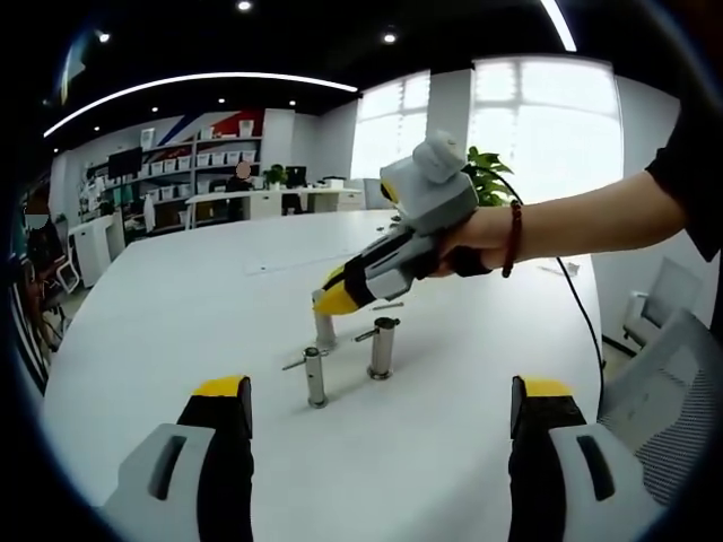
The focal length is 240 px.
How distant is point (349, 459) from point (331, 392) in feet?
0.241

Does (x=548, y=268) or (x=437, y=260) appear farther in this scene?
(x=548, y=268)

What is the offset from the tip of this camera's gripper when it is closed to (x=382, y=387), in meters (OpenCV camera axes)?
(0.003, 0.053, 0.104)

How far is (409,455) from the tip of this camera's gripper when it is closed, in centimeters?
9.4

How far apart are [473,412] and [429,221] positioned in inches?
7.19

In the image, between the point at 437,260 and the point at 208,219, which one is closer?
the point at 437,260

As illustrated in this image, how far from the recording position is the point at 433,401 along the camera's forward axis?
8.06 inches

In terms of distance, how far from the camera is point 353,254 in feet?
1.930

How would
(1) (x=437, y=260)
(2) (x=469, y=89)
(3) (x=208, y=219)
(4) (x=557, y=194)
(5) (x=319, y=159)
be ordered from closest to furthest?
(1) (x=437, y=260) < (4) (x=557, y=194) < (2) (x=469, y=89) < (3) (x=208, y=219) < (5) (x=319, y=159)

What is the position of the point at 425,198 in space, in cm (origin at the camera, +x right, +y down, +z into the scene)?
(3.9, -6.0, 17.9)

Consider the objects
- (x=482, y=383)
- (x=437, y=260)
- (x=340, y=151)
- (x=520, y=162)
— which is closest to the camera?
(x=437, y=260)

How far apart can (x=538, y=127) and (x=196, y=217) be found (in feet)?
18.457

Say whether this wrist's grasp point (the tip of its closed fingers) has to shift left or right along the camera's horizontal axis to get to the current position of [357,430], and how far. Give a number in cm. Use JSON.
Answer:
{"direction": "left", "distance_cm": 1.9}

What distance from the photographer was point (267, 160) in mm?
4601

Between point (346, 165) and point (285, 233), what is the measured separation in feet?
14.572

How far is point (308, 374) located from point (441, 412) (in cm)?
12.6

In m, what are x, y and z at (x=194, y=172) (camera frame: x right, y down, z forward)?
(-3.729, -2.120, 3.533)

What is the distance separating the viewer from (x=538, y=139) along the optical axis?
1746mm

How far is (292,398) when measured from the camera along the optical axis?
0.193m

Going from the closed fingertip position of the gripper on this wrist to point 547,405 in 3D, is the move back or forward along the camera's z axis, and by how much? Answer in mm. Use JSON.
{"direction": "back", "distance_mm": 49}

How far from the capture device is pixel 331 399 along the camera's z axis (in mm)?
199

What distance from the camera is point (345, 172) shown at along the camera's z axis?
4679mm

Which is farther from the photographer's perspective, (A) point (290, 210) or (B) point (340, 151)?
(B) point (340, 151)

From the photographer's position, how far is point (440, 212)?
182mm

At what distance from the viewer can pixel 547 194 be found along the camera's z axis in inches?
72.51

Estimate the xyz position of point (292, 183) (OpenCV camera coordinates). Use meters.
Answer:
(-1.362, -1.485, 3.513)

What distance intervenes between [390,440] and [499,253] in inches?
7.50
